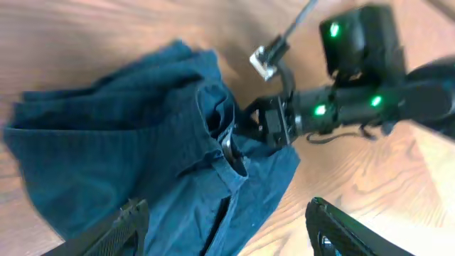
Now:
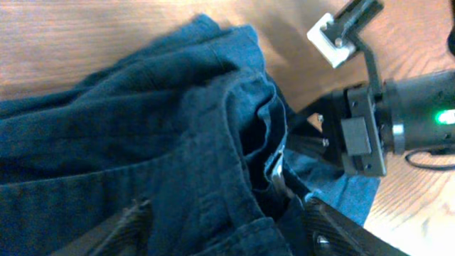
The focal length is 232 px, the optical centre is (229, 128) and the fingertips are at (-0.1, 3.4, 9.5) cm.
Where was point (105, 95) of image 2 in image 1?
[116, 91]
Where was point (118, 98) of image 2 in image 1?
[125, 93]
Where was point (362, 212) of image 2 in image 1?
[286, 180]
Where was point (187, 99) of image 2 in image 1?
[170, 96]
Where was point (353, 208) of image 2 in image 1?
[280, 177]
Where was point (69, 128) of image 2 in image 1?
[92, 108]
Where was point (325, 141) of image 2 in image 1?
[260, 128]
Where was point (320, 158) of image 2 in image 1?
[255, 139]
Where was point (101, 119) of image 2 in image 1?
[113, 105]
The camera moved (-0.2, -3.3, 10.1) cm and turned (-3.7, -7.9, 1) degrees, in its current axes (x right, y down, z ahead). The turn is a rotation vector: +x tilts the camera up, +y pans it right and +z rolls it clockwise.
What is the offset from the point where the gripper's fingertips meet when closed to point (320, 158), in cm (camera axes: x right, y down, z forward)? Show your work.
In image 1: (255, 139)
Lens distortion: small
With the camera's turn undone = (255, 139) rotated by (3.7, 7.9, -1) degrees = (288, 123)
Parallax in y = 123 − 158 = -35 px
Pixels from centre = 123 − 128 = -5 px
Depth = (focal length × move down − pixels from centre × move ahead) ÷ parallax = (232 × (-3.3) − (-5) × 10.1) ÷ (-35) = (-765.6 − (-50.5)) ÷ (-35) = -715.1 ÷ (-35) = 20.4 cm
Right of the camera = (x − centre x) × depth ÷ focal length = (320 − 229) × 20.4 ÷ 232 = 8.0 cm
Down from the camera = (y − centre y) × depth ÷ focal length = (158 − 128) × 20.4 ÷ 232 = 2.6 cm
From the fingertips = (right, down, depth) − fingertips = (8.0, 2.6, 20.4) − (-0.1, 3.4, 9.5) = (8.1, -0.8, 10.9) cm
Between the fingers? no
